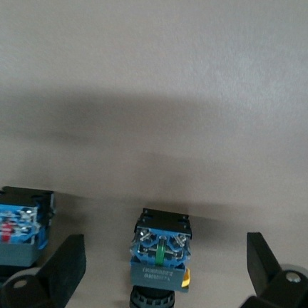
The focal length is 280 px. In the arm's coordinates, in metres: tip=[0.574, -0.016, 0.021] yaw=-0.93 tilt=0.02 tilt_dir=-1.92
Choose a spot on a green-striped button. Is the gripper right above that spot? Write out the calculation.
Green-striped button: at (161, 254)
Where the gripper would land: (166, 233)
Offset right in the picture ≈ -0.003 m
Offset up in the picture ≈ -0.013 m
Picture right, in the arm's axes = (cos(yaw), sin(yaw)) = (cos(-0.93), sin(-0.93)) = (0.598, -0.802)
Picture up, in the arm's axes = (-sin(yaw), cos(yaw)) = (0.802, 0.598)
Move = offset right × picture right + offset up × picture up = -0.003 × (0.598, -0.802) + (-0.013) × (0.802, 0.598) = (-0.012, -0.005) m
Target = tip + move = (0.574, -0.016) + (-0.012, -0.005) = (0.562, -0.021) m
Distance to move = √((-0.012)² + (-0.005)²) = 0.013 m
Lined up (within 0.02 m)? 0.013 < 0.02, so yes
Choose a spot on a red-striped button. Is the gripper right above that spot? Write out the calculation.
Red-striped button: at (8, 230)
Where the gripper would land: (166, 233)
Offset right in the picture ≈ -0.093 m
Offset up in the picture ≈ 0.007 m
Picture right, in the arm's axes = (cos(yaw), sin(yaw)) = (cos(-0.93), sin(-0.93)) = (0.598, -0.802)
Picture up, in the arm's axes = (-sin(yaw), cos(yaw)) = (0.802, 0.598)
Move = offset right × picture right + offset up × picture up = -0.093 × (0.598, -0.802) + 0.007 × (0.802, 0.598) = (-0.050, 0.079) m
Target = tip + move = (0.574, -0.016) + (-0.050, 0.079) = (0.524, 0.063) m
Distance to move = √((-0.050)² + 0.079²) = 0.093 m
Lined up (within 0.02 m)? 0.093 ≥ 0.02, so no
